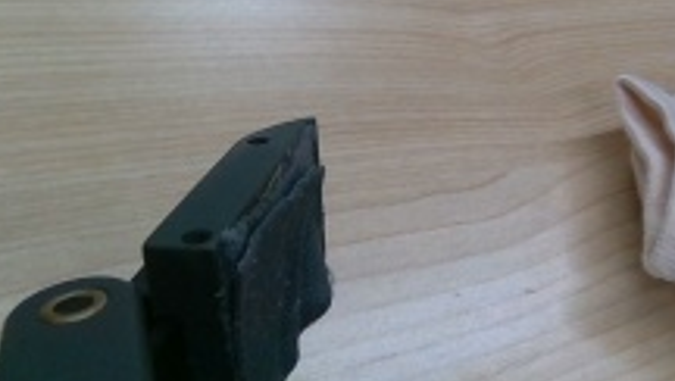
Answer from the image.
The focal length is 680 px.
which of the spot at pixel (351, 95) and the spot at pixel (585, 14) does the camera see from farther away
A: the spot at pixel (585, 14)
B: the spot at pixel (351, 95)
Answer: A
which of the spot at pixel (295, 198) and the spot at pixel (557, 329) does the camera see from farther away
A: the spot at pixel (557, 329)
B: the spot at pixel (295, 198)
Answer: A
which of the spot at pixel (607, 195) and the spot at pixel (476, 373) does the camera see from farther away
A: the spot at pixel (476, 373)
B: the spot at pixel (607, 195)
Answer: B
Has the spot at pixel (451, 245) got more than 8.6 cm of space between it and the camera?
A: No
B: Yes
Answer: B
Distance between the spot at pixel (295, 198) and the spot at pixel (351, 95) please
A: 22.1 cm
B: 15.5 cm
C: 7.6 cm
D: 10.9 cm
Answer: D
